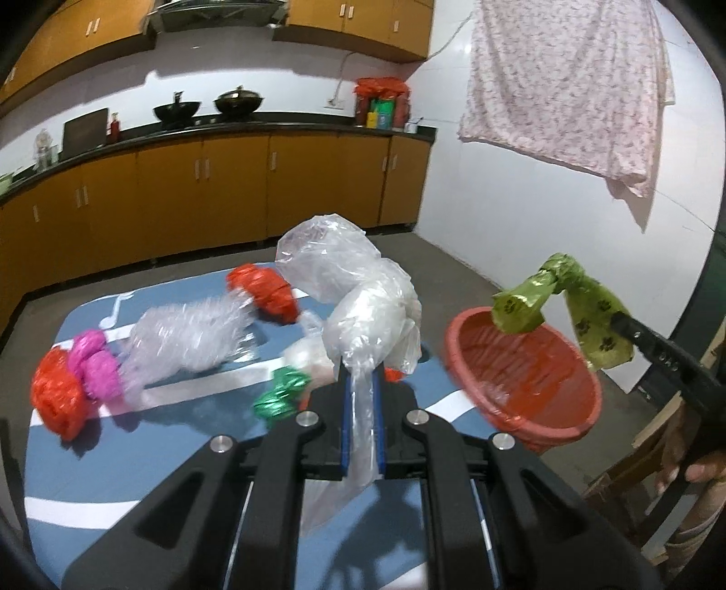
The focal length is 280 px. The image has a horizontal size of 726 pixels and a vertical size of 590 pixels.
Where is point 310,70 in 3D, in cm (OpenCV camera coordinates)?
(-38.2, -168.9, 154.4)

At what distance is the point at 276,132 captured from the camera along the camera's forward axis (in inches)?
50.59

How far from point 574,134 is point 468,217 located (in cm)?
91.4

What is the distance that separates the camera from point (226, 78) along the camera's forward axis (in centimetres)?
130.0

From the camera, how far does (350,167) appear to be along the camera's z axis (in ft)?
5.317

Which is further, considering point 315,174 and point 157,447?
point 315,174

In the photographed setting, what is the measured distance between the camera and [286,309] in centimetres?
34.6

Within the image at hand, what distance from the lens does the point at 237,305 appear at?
284 mm

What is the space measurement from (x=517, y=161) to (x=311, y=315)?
1.546 meters

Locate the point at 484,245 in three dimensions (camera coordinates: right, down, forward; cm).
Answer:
(77.6, -32.4, 163.0)

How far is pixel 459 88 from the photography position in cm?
141.6

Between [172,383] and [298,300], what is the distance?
0.217 m

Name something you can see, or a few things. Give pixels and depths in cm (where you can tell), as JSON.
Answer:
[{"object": "blue table", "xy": [82, 463]}, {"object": "clear plastic bag", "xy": [359, 282]}, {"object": "wooden chair", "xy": [645, 463]}, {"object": "basin", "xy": [527, 377], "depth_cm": 46.4}, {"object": "floral cloth", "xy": [567, 82]}]

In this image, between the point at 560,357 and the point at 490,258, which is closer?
the point at 560,357

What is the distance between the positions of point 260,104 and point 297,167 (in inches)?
20.11

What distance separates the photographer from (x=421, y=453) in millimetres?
65

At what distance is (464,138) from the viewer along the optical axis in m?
1.528

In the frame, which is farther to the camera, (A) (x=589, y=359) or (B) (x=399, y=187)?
(B) (x=399, y=187)
